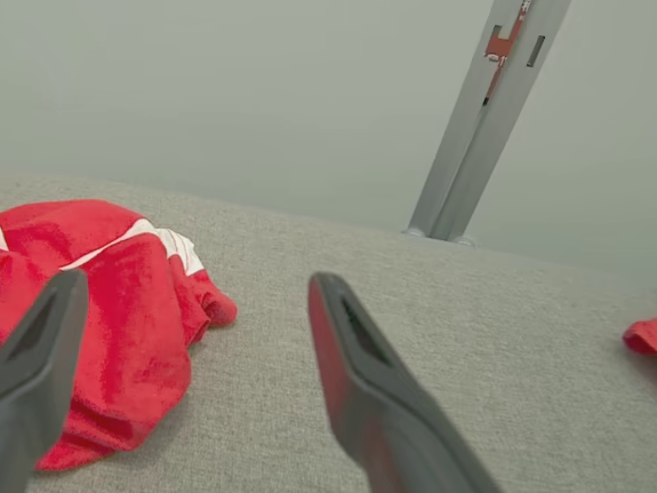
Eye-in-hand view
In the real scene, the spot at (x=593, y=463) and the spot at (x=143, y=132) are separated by 59 centimeters, point to point.
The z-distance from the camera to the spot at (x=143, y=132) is 69 centimeters.
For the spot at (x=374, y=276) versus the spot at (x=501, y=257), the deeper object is the spot at (x=501, y=257).
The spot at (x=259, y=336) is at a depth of 29 centimeters.
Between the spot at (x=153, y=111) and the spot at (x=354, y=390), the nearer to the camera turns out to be the spot at (x=354, y=390).
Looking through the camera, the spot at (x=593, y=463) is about 28 centimeters away.
